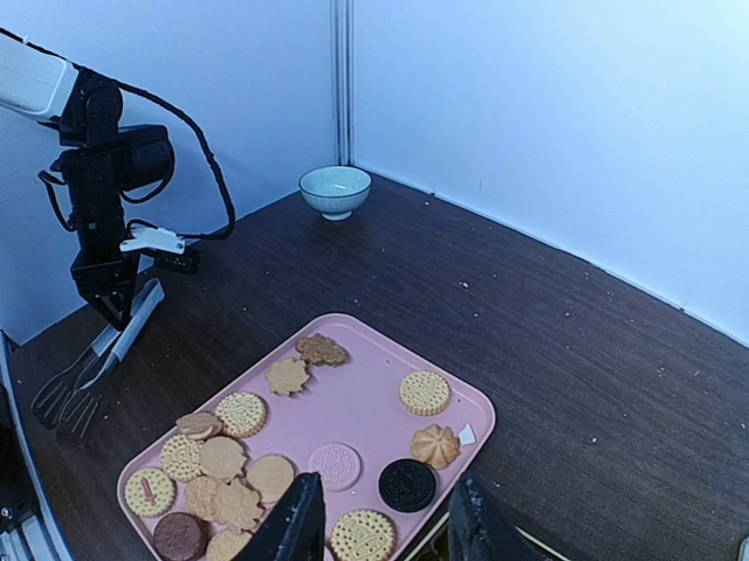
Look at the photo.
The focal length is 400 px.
Planning a pinch grasp on the pale blue bowl: how wide is it? No need to be exact.
about 4 inches
From where this photo was taken, how far away is the pale blue bowl? No need to be exact.
about 22 inches
What depth would a depth sensor at the camera report for the pink tray? No need to be exact.
about 14 inches
